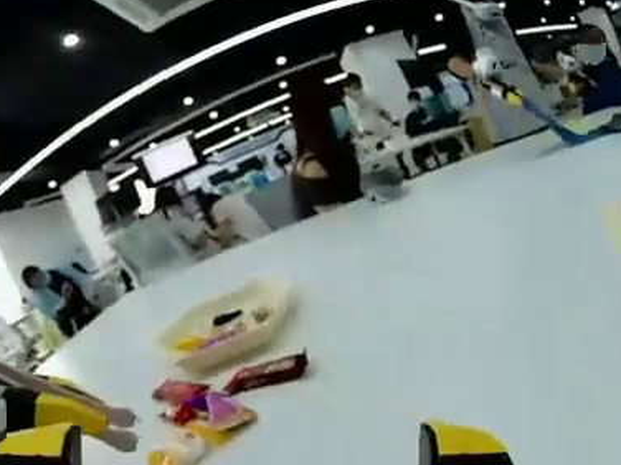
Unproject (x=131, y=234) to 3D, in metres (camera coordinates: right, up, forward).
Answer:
(-1.055, 0.000, 1.881)

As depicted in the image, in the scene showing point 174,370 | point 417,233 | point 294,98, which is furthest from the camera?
point 294,98

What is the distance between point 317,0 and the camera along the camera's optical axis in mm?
3388

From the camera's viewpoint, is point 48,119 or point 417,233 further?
point 48,119

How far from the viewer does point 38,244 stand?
4.130 m

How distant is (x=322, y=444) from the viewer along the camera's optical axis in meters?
0.218

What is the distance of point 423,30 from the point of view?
16.668 ft

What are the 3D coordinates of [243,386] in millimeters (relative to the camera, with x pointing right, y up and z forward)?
(-64, -154, 321)

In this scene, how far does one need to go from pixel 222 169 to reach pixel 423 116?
9.574 feet

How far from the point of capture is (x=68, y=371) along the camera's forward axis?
1.810 feet

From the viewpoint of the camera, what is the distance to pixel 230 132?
16.269 ft

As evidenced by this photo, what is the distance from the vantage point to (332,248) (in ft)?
2.343

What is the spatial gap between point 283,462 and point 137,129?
18.484 ft

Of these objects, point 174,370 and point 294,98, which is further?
point 294,98

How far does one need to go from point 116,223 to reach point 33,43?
230.2 cm

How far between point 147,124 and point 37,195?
238.9 cm

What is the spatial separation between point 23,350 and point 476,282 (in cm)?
462.7

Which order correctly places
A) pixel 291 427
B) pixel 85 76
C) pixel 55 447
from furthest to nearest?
pixel 85 76, pixel 291 427, pixel 55 447

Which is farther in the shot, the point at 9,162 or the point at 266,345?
the point at 9,162

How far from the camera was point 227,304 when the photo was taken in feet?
1.822

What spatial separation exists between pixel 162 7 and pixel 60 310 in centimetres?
250.5

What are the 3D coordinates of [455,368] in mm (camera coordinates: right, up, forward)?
(118, -103, 246)

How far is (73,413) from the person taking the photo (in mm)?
152
